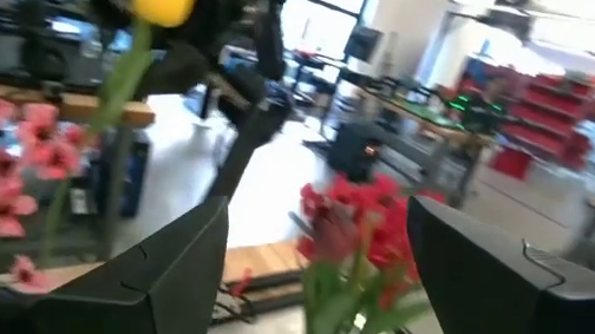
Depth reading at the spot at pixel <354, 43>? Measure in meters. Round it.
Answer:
4.0 m
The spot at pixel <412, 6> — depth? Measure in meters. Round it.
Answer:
5.1 m
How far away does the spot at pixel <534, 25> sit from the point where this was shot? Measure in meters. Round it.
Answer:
4.8 m
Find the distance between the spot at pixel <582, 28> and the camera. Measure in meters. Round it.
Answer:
4.5 m
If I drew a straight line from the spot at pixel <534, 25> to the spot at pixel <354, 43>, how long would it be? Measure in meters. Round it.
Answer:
2.5 m
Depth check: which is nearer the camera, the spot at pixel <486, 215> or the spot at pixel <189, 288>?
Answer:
the spot at pixel <189, 288>
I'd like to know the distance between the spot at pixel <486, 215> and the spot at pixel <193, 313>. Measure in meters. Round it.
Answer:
4.4 m
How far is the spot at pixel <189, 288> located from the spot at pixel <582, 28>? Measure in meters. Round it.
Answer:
5.8 m
